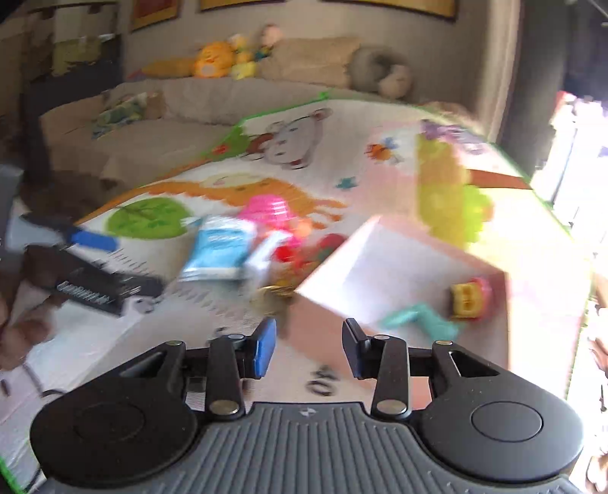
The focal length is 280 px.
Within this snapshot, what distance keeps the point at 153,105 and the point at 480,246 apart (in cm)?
187.3

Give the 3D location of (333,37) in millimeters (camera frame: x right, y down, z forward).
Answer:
(141, -1132, 1133)

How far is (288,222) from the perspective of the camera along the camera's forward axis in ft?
1.337

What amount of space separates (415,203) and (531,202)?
9.30 inches

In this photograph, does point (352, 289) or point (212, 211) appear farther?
point (212, 211)

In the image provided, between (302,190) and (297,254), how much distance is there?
297mm

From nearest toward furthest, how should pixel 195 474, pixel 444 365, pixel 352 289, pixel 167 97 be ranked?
pixel 195 474 < pixel 444 365 < pixel 352 289 < pixel 167 97

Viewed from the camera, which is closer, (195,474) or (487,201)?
(195,474)

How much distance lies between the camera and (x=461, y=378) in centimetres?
6.3

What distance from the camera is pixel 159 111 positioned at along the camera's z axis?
1.462 m

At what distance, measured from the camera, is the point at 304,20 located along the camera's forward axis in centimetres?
114.1

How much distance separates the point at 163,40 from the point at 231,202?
2089mm

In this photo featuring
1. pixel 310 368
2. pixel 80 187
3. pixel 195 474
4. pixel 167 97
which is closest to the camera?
pixel 195 474

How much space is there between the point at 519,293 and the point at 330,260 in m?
0.307

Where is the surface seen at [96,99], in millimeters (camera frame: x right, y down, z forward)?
(-1668, -1257, 1524)

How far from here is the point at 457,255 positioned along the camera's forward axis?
1.053ft

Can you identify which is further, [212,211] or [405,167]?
[405,167]

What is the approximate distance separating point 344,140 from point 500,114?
52.8 cm

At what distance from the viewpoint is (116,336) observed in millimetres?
230

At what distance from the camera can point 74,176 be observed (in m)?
1.153

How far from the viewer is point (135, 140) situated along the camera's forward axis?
43.31 inches

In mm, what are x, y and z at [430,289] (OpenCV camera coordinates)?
(167, 43, 354)

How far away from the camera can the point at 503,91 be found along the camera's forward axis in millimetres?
589
